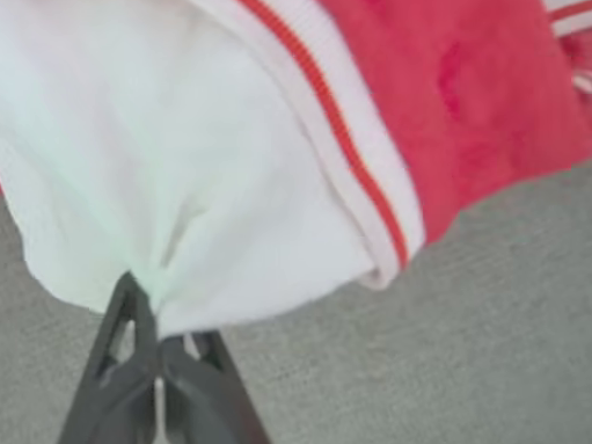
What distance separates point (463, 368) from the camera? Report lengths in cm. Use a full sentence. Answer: The distance between the lens and point (463, 368) is 23.8 cm.
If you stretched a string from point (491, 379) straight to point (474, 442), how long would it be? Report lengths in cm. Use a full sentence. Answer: The estimated distance from point (474, 442) to point (491, 379) is 2.9 cm.
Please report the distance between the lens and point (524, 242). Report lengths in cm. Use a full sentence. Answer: From the lens, point (524, 242) is about 22.4 cm away.
